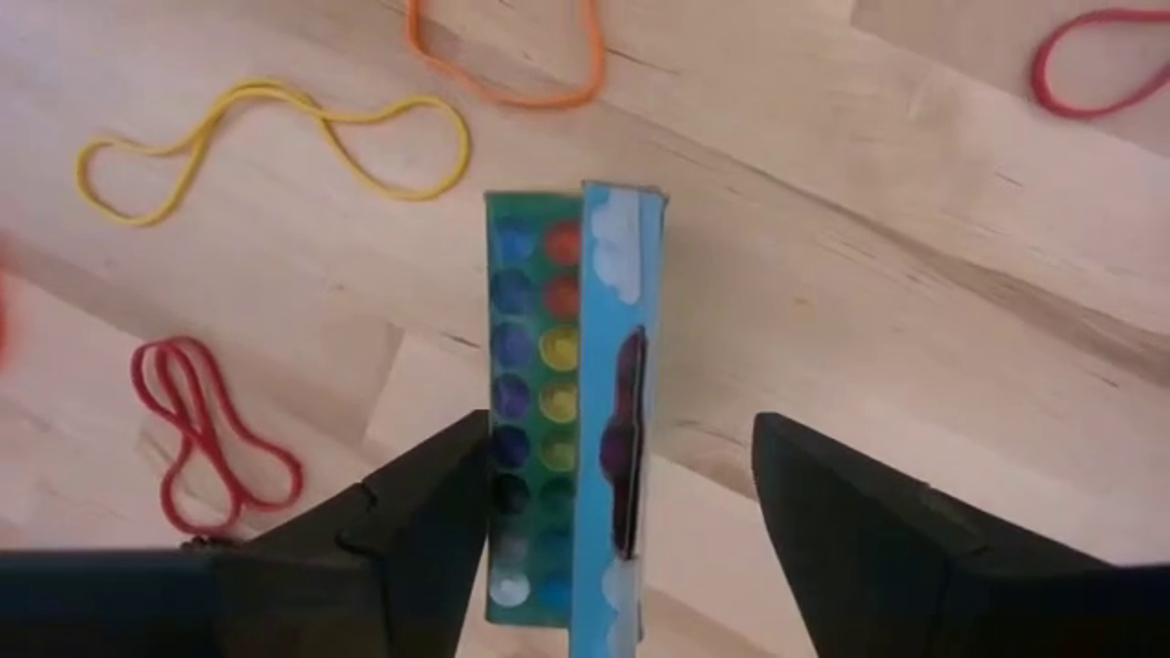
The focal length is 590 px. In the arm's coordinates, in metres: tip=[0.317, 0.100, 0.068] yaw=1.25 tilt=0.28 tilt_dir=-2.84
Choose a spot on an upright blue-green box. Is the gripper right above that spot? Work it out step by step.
Upright blue-green box: at (558, 366)
Going straight down, the gripper lands at: (637, 432)
Error right in the picture ≈ -0.010 m
Error up in the picture ≈ 0.016 m
Picture right, in the arm's axes = (cos(yaw), sin(yaw)) = (cos(1.25), sin(1.25)) = (0.315, 0.949)
Picture up, in the arm's axes = (-sin(yaw), cos(yaw)) = (-0.949, 0.315)
Move = error right × picture right + error up × picture up = -0.010 × (0.315, 0.949) + 0.016 × (-0.949, 0.315) = (-0.018, -0.004) m
New position = tip + move = (0.317, 0.100) + (-0.018, -0.004) = (0.299, 0.096) m
Distance to move = √((-0.018)² + (-0.004)²) = 0.018 m
Lined up (within 0.02 m)? 0.018 < 0.02, so yes
